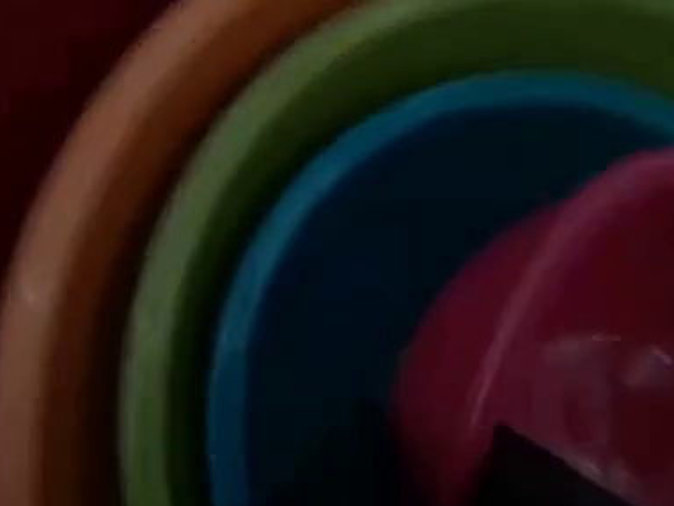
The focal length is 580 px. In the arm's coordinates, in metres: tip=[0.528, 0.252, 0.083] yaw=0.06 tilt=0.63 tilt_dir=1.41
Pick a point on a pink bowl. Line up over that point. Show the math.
Pink bowl: pixel (618, 338)
Spot straight below the gripper: (413, 420)
Error right in the picture ≈ 0.051 m
Error up in the picture ≈ 0.020 m
Picture right, in the arm's axes = (cos(yaw), sin(yaw)) = (cos(0.06), sin(0.06)) = (0.998, 0.060)
Picture up, in the arm's axes = (-sin(yaw), cos(yaw)) = (-0.060, 0.998)
Move = error right × picture right + error up × picture up = 0.051 × (0.998, 0.060) + 0.020 × (-0.060, 0.998) = (0.050, 0.023) m
Target = tip + move = (0.528, 0.252) + (0.050, 0.023) = (0.578, 0.275) m
Distance to move = √(0.050² + 0.023²) = 0.055 m
Lined up before the move (within 0.02 m)? 0.055 ≥ 0.02, so no
